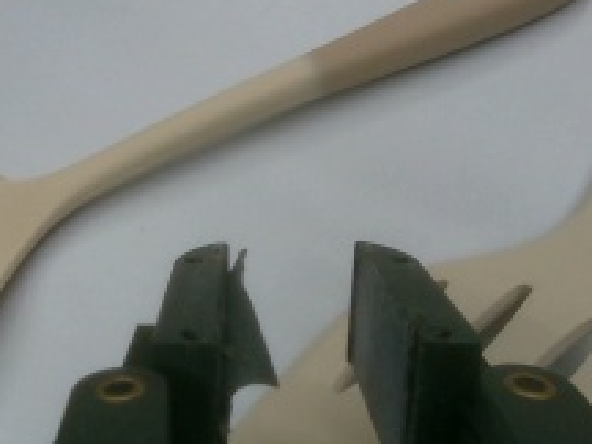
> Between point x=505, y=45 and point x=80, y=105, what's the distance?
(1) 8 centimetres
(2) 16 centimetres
2
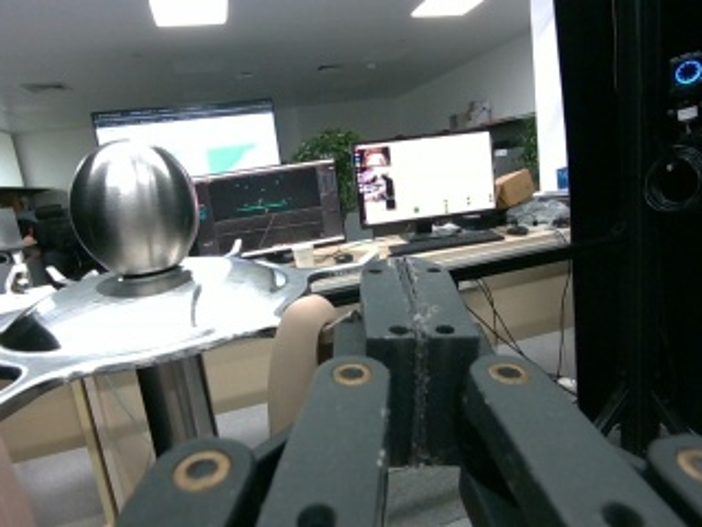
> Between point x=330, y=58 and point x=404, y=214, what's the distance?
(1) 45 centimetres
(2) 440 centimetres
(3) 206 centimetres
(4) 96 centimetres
2
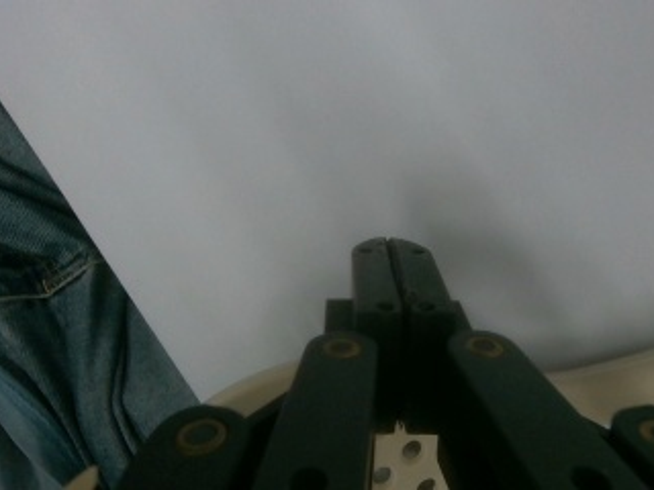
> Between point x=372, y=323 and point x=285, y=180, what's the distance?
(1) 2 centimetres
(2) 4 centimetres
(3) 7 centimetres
3
